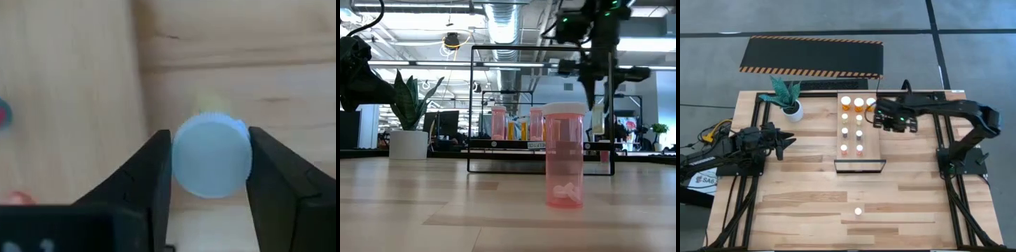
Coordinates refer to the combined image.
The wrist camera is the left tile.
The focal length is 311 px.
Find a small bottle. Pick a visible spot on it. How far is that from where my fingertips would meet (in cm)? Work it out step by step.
Where the fingertips would meet: at (201, 142), depth ≈ 10.9 cm
Small bottle: at (212, 155), depth ≈ 9.3 cm
Forward = object depth − fingertip depth = 9.3 − 10.9 = -1.6 cm
Right of the fingertips ≈ 0.2 cm
Down from the fingertips ≈ 0.1 cm
Total distance = √(forward² + right² + down²) = √((-1.6)² + 0.2² + 0.1²) = 1.6 cm
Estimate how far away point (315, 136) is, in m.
0.224
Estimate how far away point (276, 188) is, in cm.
6.6
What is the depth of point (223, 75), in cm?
22.1
